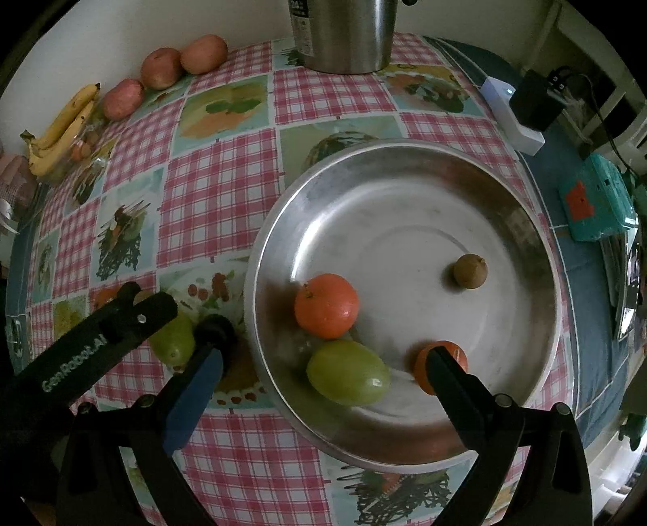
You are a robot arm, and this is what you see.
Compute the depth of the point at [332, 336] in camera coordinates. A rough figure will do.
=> about 14 cm
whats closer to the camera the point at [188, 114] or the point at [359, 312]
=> the point at [359, 312]
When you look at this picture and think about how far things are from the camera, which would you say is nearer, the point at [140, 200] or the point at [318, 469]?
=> the point at [318, 469]
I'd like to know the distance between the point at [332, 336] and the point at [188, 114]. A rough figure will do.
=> about 30 cm
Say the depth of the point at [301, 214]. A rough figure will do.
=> about 16 cm
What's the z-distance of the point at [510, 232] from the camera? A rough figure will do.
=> about 16 cm
